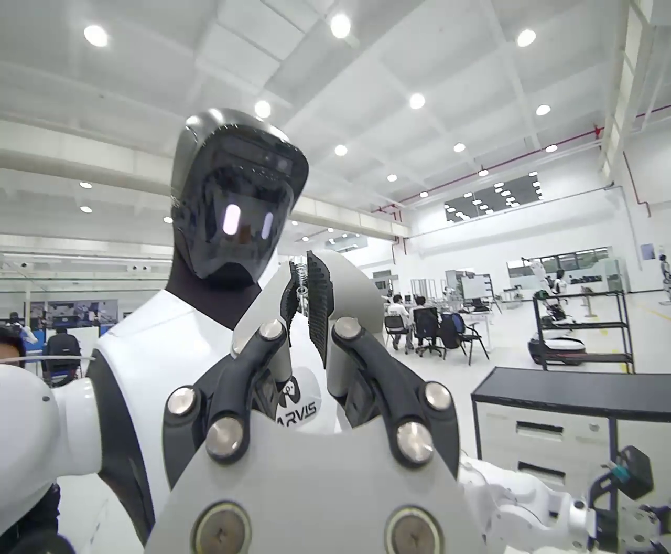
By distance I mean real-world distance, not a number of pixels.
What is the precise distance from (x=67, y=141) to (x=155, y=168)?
119.7 centimetres

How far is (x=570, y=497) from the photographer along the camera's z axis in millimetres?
316

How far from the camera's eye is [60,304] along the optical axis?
466.5 centimetres

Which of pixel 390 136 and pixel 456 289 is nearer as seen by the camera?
pixel 390 136

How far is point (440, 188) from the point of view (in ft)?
22.85

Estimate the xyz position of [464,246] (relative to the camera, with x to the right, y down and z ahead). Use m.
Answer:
(3.826, -0.596, 6.669)

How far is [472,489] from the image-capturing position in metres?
0.39

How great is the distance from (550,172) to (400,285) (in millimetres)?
4448

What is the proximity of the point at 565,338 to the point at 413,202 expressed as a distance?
18.253 feet

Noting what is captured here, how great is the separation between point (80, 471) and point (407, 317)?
487.1cm

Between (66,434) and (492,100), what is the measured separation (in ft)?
19.51

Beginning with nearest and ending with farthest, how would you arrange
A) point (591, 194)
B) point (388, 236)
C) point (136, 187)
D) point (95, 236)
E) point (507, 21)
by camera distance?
1. point (507, 21)
2. point (136, 187)
3. point (591, 194)
4. point (95, 236)
5. point (388, 236)

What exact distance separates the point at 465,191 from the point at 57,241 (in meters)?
9.69

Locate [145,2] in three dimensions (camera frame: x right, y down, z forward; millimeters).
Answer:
(-1867, -2836, 2396)

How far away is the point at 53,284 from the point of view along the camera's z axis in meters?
4.85

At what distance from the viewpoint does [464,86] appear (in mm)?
3853

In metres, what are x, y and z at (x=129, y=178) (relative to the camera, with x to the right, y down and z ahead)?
(-3.182, -1.492, 4.068)

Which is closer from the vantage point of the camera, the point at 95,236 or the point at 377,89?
the point at 377,89

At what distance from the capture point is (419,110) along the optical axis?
429.2 cm

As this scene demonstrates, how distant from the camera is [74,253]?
5210mm

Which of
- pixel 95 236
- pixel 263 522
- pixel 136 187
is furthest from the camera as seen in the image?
pixel 95 236

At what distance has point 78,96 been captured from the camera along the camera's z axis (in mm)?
3209

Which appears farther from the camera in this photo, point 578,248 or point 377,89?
point 578,248
